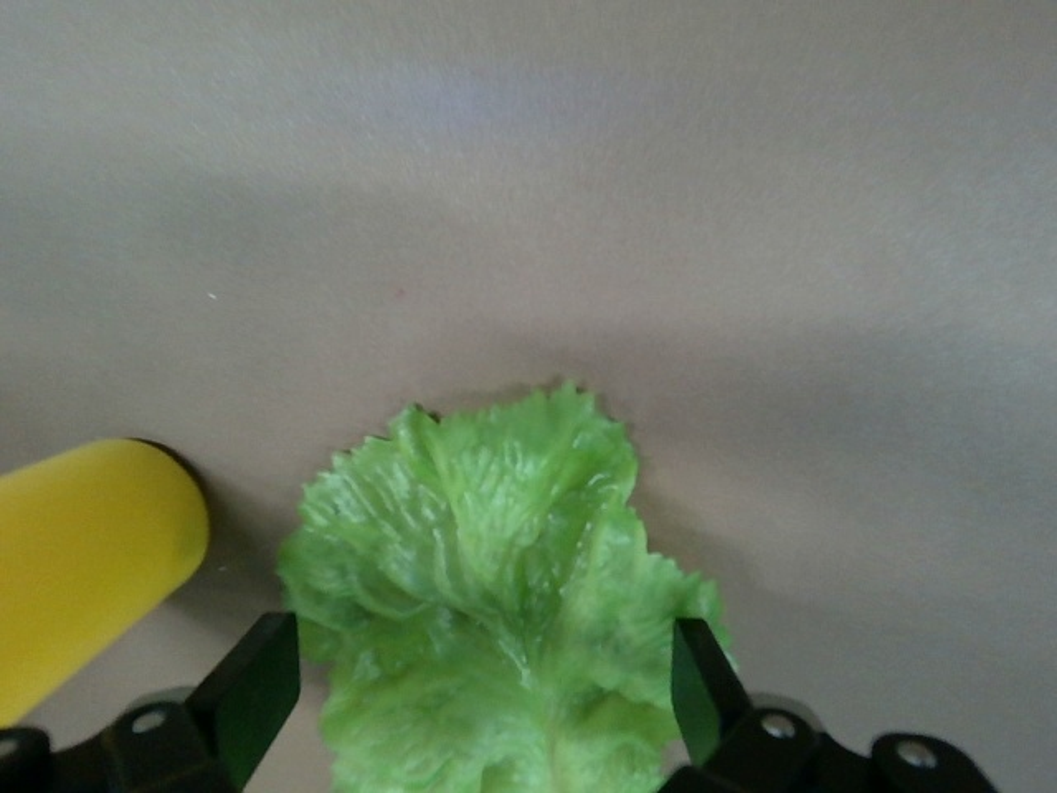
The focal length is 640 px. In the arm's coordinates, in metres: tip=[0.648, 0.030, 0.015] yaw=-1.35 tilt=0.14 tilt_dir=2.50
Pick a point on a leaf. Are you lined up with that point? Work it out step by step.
Leaf: at (497, 613)
Spot straight below the gripper: (494, 618)
Error right in the picture ≈ 0.001 m
Error up in the picture ≈ 0.002 m
Picture right, in the arm's axes = (cos(yaw), sin(yaw)) = (cos(-1.35), sin(-1.35)) = (0.219, -0.976)
Picture up, in the arm's axes = (-sin(yaw), cos(yaw)) = (0.976, 0.219)
Move = error right * picture right + error up * picture up = 0.001 * (0.219, -0.976) + 0.002 * (0.976, 0.219) = (0.002, -0.001) m
Goal = tip + move = (0.648, 0.030) + (0.002, -0.001) = (0.650, 0.029) m
Distance to move = sqrt(0.002^2 + (-0.001)^2) = 0.002 m
Lined up (within 0.02 m)? 0.002 < 0.02, so yes
